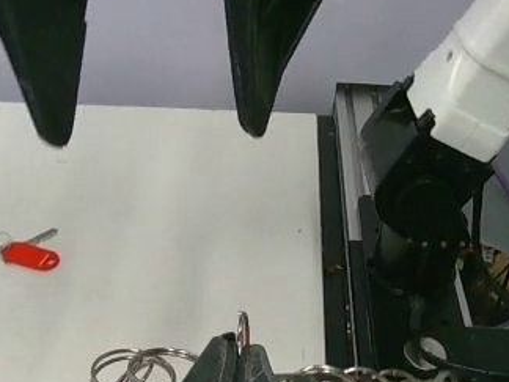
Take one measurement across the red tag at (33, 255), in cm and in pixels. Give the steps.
Real span ≈ 4.8 cm
Opposite edges: (4, 249), (59, 262)
Span in pixels = √((59 − 4)² + (262 − 249)²) = 57 px
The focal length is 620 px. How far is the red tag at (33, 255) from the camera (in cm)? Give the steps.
Distance from the camera = focal length × real span / span in pixels = 620 × 4.8 / 57 = 52.2 cm
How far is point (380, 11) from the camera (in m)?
0.640
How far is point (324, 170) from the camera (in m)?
0.600
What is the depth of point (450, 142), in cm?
36.6
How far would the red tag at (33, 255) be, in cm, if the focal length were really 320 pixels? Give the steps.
Distance from the camera = focal length × real span / span in pixels = 320 × 4.8 / 57 = 26.9 cm
